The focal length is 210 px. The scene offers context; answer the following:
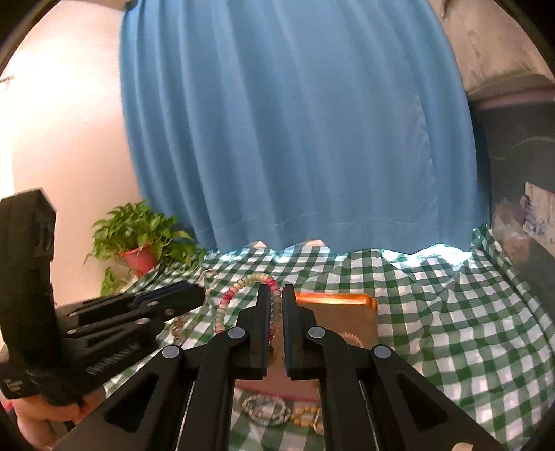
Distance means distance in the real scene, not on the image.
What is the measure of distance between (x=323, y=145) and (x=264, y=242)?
39.3 centimetres

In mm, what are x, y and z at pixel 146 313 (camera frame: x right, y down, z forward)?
(-73, 44, 98)

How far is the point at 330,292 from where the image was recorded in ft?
1.570

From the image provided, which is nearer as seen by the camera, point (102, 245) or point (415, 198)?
point (415, 198)

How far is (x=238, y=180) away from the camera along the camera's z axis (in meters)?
0.700

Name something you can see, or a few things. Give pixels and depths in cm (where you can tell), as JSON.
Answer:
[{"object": "potted plant", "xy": [139, 243], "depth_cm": 56.7}, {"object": "tray", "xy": [333, 300], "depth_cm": 44.7}, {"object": "green checked tablecloth", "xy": [451, 330]}]

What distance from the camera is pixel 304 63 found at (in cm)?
40.8

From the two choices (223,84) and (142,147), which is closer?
(223,84)

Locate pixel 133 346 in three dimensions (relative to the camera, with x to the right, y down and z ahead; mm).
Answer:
(-66, 51, 72)

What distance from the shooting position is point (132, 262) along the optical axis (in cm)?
65.2

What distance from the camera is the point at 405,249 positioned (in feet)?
1.670

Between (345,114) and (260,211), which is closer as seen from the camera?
(345,114)

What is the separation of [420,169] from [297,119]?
35.5 centimetres

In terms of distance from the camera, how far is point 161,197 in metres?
0.777

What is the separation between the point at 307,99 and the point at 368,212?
0.331 m

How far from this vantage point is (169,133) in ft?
2.074

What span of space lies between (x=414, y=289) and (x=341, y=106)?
46.3 cm

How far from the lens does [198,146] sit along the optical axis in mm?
621
